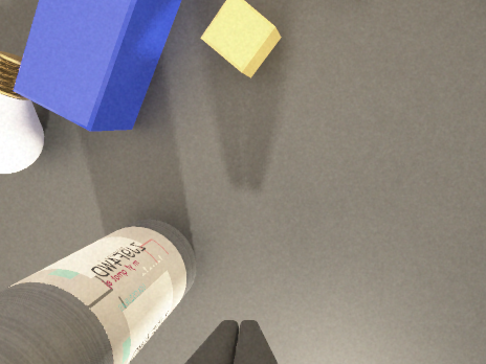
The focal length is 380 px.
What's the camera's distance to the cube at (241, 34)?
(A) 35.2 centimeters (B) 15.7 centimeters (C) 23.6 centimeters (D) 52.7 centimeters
B
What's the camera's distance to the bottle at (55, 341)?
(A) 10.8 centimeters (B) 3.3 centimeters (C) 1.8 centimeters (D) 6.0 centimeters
A
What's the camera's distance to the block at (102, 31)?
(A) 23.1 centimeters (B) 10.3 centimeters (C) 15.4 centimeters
C
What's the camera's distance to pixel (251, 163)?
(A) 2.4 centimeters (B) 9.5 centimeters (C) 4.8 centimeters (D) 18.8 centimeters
D
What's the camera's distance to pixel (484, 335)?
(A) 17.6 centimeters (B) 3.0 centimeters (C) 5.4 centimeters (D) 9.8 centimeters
A
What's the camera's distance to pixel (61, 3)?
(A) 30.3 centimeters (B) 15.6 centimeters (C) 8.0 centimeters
B
